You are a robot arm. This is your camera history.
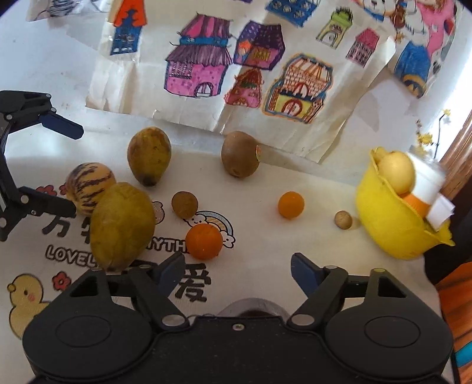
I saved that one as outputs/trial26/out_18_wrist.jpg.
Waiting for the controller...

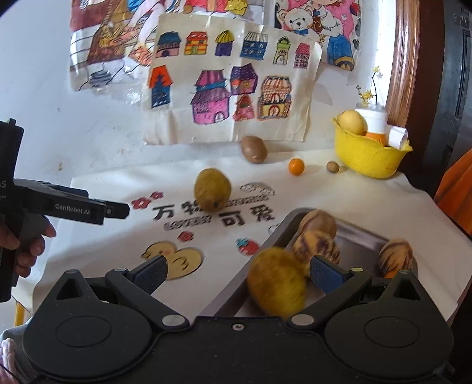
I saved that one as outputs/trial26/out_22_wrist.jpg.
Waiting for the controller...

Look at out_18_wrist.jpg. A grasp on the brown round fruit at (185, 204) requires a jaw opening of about 27 mm.
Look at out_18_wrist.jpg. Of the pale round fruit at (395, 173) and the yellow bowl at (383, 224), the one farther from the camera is the yellow bowl.
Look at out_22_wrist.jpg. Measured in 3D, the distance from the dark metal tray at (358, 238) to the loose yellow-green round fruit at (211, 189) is 219 mm.
